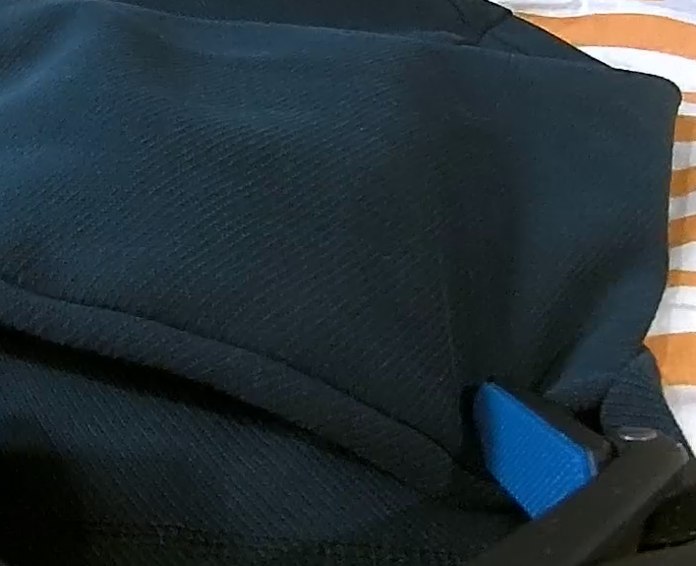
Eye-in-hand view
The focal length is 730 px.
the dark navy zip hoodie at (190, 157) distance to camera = 13.0 cm
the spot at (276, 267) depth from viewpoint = 12.0 cm
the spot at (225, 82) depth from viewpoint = 15.2 cm
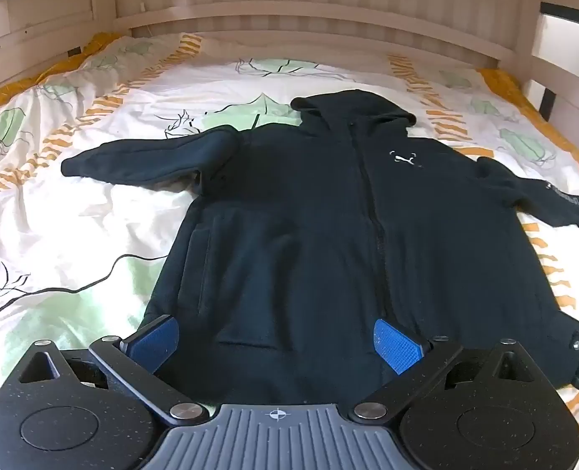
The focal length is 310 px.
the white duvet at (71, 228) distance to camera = 30.0 cm
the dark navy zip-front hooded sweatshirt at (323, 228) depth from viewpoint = 32.1 cm
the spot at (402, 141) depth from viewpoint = 48.8 cm
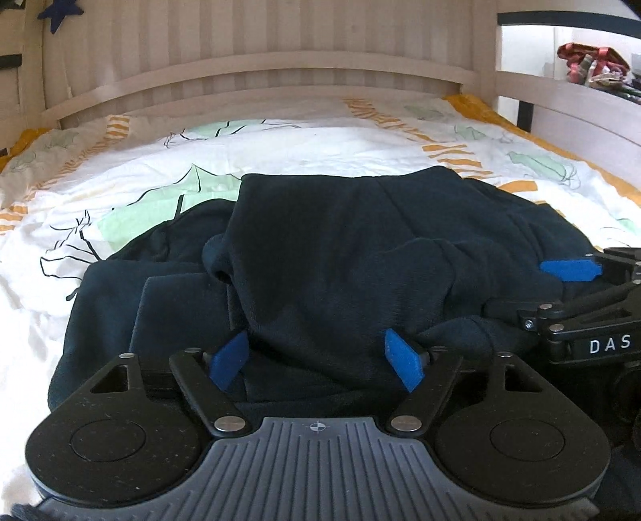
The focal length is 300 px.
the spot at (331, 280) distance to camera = 15.2 cm
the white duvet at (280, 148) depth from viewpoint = 46.1 cm
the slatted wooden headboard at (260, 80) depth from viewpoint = 89.6 cm
